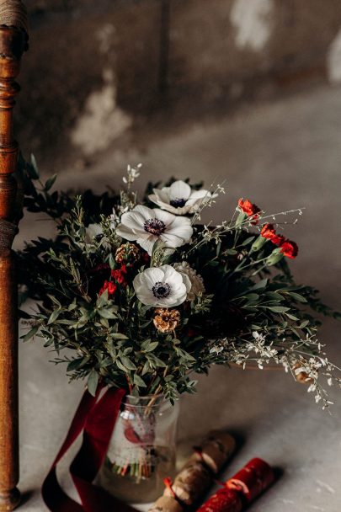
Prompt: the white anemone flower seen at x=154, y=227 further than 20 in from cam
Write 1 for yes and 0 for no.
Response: 1

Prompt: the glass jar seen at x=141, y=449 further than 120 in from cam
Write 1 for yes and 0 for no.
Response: 0

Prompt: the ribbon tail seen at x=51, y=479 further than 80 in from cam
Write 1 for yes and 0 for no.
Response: 0

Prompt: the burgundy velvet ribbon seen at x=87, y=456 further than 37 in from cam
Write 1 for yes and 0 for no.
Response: 1

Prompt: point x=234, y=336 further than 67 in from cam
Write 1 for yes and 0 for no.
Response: 0

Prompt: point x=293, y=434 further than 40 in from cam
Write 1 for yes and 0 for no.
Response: 1

